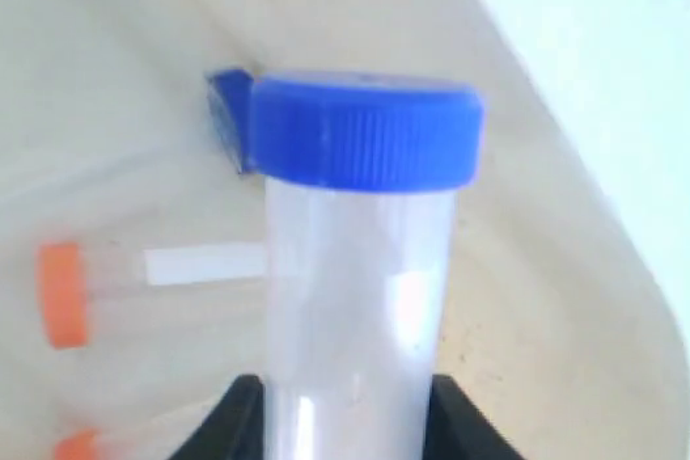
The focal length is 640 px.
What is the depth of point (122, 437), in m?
0.245
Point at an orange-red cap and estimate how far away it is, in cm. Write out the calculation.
Location: (62, 282)
Opposite edges: (57, 243), (69, 346)
Span in pixels = √((69 − 57)² + (346 − 243)²) = 104 px
True span ≈ 3.8 cm
Distance = focal length × true span ÷ span in pixels = 640 × 3.8 ÷ 104 = 23.4 cm
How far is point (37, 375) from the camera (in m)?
0.234
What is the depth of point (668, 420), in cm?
31.9
